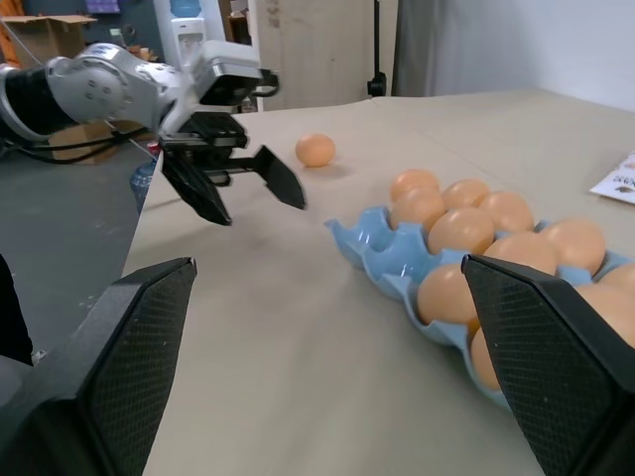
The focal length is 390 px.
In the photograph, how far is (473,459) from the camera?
17.7 cm

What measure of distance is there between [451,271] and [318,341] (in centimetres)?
9.0

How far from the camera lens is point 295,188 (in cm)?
32.8

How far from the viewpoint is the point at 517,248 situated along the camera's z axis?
232mm

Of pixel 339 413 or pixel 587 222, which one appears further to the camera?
pixel 587 222

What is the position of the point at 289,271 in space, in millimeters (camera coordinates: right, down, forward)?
(-17, 27, 307)

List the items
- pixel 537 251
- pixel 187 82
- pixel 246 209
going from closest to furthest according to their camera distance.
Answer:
pixel 537 251, pixel 187 82, pixel 246 209

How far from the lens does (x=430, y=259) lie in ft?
0.868

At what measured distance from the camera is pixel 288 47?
105.9 cm

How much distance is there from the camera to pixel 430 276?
224 millimetres

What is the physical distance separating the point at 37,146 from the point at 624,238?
1.764ft

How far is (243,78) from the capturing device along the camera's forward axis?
0.276 m

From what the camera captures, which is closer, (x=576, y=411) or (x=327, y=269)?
(x=576, y=411)

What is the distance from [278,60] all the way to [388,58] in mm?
317

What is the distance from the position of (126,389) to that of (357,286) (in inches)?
9.19

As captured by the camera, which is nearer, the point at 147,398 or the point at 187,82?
the point at 147,398

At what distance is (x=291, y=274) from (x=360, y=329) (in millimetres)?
77

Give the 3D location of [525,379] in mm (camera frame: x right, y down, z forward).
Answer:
(42, 28, 76)

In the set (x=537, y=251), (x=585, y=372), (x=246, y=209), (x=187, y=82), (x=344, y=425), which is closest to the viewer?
(x=585, y=372)

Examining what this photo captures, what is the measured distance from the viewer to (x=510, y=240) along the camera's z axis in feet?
0.778

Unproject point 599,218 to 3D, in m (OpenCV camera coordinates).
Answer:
(0.276, -0.017, 0.367)

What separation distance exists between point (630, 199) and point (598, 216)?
48 millimetres

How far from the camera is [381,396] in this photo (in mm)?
207
